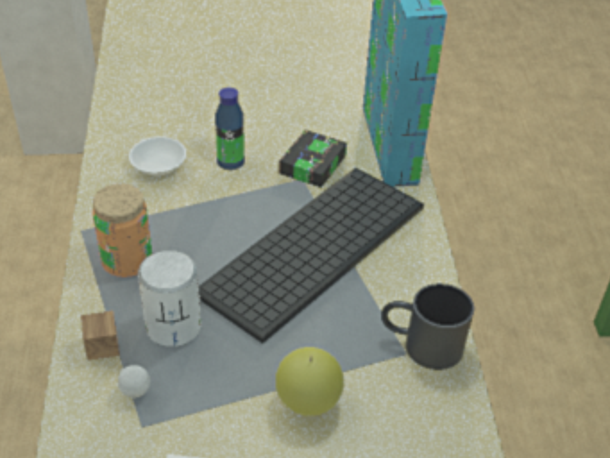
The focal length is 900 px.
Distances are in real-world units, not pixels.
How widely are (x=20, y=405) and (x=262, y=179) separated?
45.21 inches

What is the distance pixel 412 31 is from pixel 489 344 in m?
1.355

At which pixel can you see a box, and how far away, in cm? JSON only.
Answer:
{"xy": [312, 158], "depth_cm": 141.8}

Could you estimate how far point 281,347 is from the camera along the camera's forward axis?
3.836 ft

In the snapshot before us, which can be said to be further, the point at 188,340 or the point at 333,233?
the point at 333,233

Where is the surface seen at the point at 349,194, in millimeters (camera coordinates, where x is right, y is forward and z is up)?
(66, 1373, 52)

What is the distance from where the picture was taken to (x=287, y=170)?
1.419 metres

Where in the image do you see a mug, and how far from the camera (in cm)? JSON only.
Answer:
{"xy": [428, 337], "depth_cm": 111.6}

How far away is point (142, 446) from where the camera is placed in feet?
3.444

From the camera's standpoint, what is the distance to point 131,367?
1088 mm

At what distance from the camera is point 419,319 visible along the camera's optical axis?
111.1cm

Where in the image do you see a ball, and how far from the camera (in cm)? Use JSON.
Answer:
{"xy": [133, 381], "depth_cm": 107.5}

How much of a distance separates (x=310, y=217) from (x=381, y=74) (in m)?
0.245

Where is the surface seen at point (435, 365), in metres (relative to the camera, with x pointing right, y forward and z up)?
(0.164, 1.146, -0.173)

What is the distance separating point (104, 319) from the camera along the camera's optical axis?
3.736 feet

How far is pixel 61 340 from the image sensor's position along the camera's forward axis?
1.166 meters

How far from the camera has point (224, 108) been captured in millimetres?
1368

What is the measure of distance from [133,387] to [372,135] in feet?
2.033
